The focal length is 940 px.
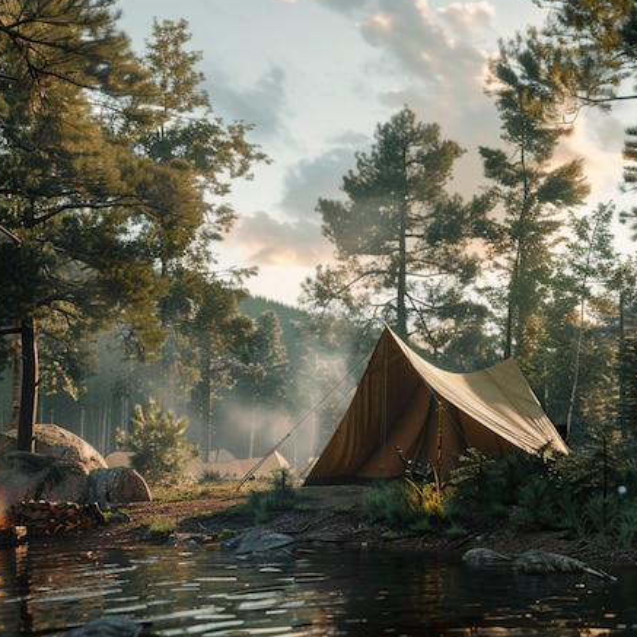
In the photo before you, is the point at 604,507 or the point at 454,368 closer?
the point at 604,507

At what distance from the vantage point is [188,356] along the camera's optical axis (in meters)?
43.5

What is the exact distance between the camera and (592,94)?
59.6 feet

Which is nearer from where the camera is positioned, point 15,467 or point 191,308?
point 15,467

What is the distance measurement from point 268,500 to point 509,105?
23.1 m

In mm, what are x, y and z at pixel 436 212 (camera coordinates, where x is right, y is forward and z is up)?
(4519, 36200, 4084)

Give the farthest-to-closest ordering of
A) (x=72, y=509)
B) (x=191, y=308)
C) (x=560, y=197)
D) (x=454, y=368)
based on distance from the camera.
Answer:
(x=454, y=368) > (x=560, y=197) > (x=191, y=308) > (x=72, y=509)

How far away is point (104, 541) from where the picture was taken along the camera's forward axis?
1476 cm

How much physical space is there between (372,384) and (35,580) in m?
9.60

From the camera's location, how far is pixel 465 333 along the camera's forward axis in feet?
131

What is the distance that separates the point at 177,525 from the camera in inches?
630

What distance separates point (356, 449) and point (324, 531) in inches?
166

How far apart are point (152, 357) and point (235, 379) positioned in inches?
1668

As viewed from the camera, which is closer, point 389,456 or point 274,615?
point 274,615

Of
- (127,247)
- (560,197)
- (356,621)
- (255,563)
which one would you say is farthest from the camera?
(560,197)

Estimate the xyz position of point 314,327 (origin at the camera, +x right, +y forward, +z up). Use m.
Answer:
(-0.19, 40.32, -0.37)

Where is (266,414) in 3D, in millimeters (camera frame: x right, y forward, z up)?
(-4366, 77918, -7982)

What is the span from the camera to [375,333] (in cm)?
4534

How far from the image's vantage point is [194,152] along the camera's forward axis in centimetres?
3354

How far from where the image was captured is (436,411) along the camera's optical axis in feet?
59.1

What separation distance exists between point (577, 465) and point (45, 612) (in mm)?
8575

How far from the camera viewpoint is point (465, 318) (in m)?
37.6

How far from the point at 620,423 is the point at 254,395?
159ft
